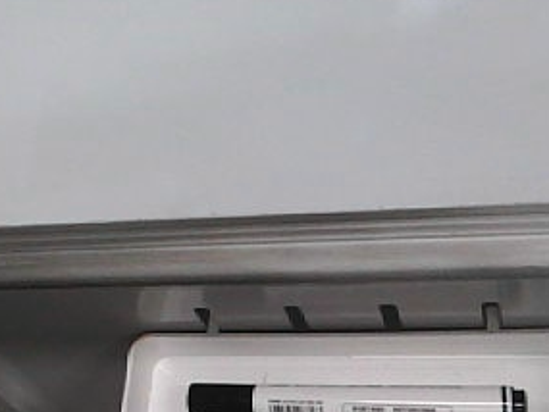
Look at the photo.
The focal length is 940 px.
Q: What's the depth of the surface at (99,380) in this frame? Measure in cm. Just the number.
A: 48.3
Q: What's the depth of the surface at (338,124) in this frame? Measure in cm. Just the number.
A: 25.8
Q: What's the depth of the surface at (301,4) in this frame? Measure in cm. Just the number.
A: 25.1
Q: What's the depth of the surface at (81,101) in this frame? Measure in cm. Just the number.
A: 27.4
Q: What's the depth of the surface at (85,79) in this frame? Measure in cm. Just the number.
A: 27.2
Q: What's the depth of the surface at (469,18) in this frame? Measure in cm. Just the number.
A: 24.2
